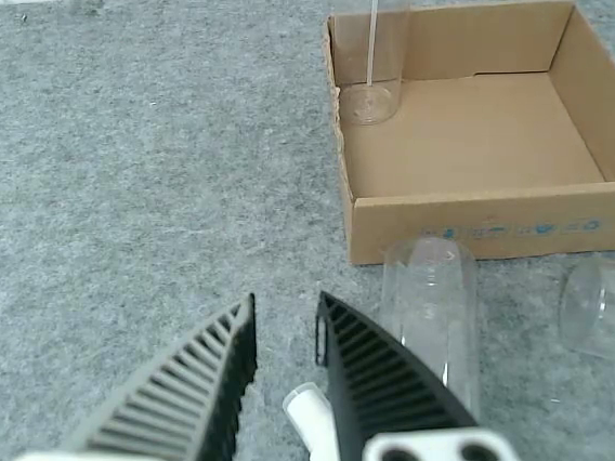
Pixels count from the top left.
| depth of pixel (241, 369) (cm) | 10.9 |
| camera proximity pixel (448, 16) vs pixel (249, 327) | pixel (249, 327) |
| pixel (604, 194) z distance from camera (cm) | 21.4 |
| distance from camera to pixel (188, 228) (cm) | 27.6 |
| farther from viewpoint pixel (175, 8) vs pixel (106, 440) | pixel (175, 8) |
| Distance (pixel (249, 327), pixel (241, 369)) (cm) | 1.1 |
| range pixel (106, 440) to pixel (448, 16) (cm) | 30.4 |
